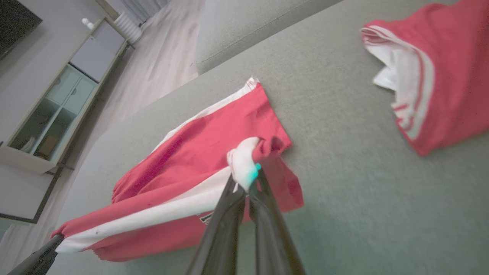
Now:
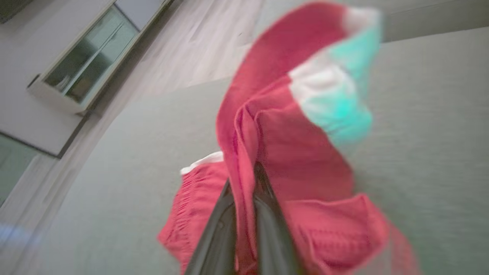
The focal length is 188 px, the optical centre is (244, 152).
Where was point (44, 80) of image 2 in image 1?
[9, 145]
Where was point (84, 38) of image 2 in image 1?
[44, 98]
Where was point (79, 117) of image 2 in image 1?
[50, 176]
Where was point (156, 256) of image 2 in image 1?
hidden
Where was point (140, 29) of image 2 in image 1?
[99, 81]
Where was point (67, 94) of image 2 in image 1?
[34, 154]
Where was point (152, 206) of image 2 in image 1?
hidden
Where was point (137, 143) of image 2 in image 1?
[115, 152]
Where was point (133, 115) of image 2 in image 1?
[107, 137]
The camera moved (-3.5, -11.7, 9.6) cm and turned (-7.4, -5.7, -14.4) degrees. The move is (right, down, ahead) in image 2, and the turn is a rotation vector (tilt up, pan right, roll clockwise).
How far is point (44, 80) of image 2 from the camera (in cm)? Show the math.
Match in image 1: (9, 145)
Lens distortion: too large to triangulate
Depth by eye ≈ 139.6 cm
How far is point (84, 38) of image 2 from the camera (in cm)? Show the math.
Match in image 1: (44, 98)
Lens distortion: too large to triangulate
Depth by eye ≈ 155.5 cm
